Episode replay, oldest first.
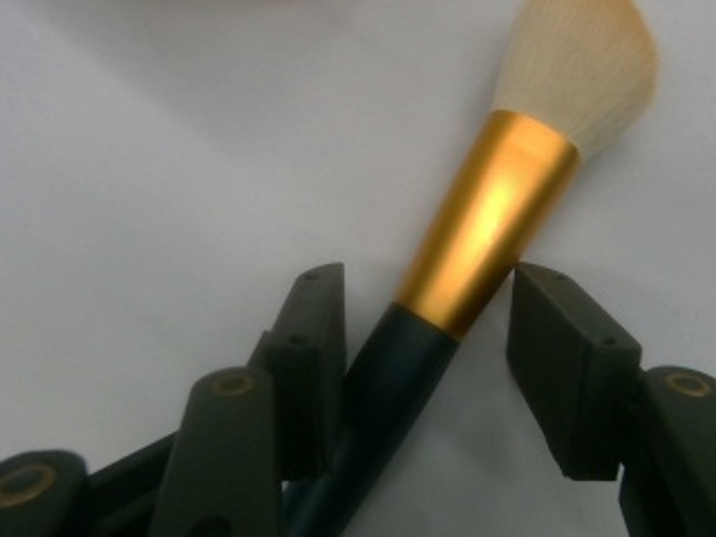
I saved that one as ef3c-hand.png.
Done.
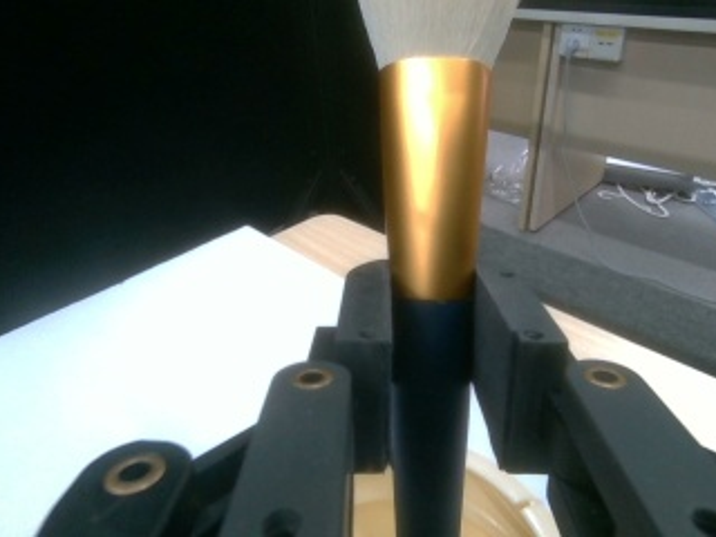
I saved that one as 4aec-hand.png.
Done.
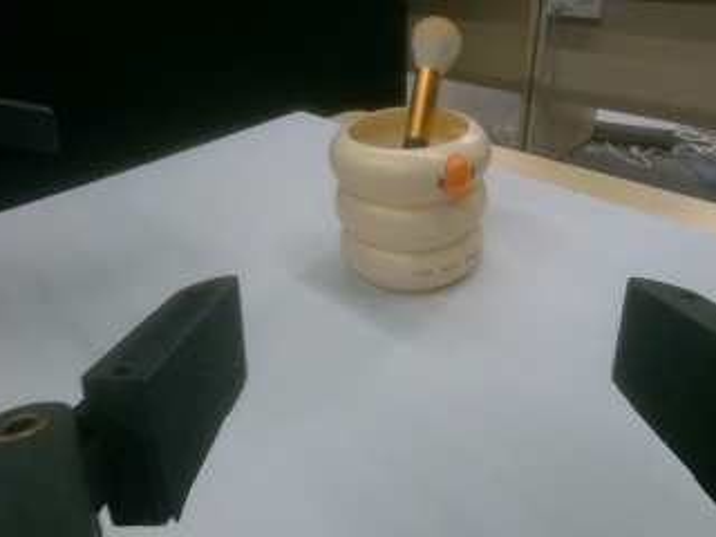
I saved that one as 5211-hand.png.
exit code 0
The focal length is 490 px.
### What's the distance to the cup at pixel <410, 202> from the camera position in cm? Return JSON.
{"value_cm": 28.6}

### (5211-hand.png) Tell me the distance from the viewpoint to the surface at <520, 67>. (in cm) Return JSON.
{"value_cm": 173.6}

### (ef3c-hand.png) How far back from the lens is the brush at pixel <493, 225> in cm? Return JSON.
{"value_cm": 8.7}

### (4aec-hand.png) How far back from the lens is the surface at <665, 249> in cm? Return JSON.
{"value_cm": 162.4}

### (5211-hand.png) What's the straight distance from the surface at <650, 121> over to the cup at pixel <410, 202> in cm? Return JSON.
{"value_cm": 236.3}

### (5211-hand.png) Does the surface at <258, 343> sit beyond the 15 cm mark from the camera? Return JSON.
{"value": true}

